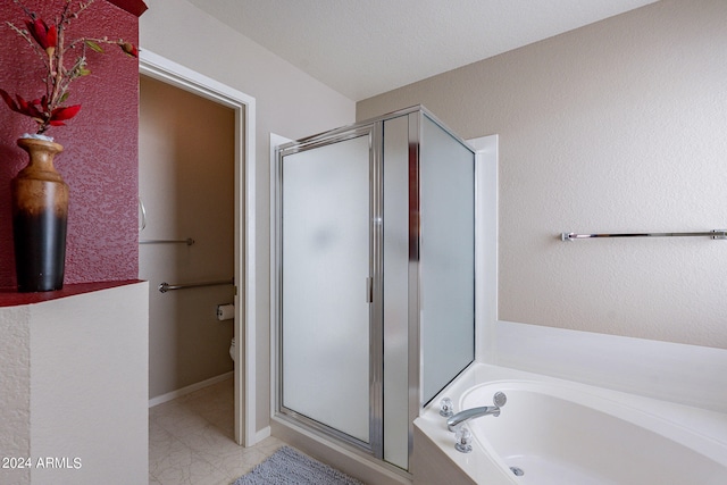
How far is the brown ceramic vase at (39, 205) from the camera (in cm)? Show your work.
Opposite edges: (37, 136), (37, 292)
True size ≈ 40.5 cm
Size in pixels = 292 - 136 = 156 px
Focal length ≈ 320 px
Depth = focal length × true size / size in pixels = 320 × 40.5 / 156 = 83.1 cm
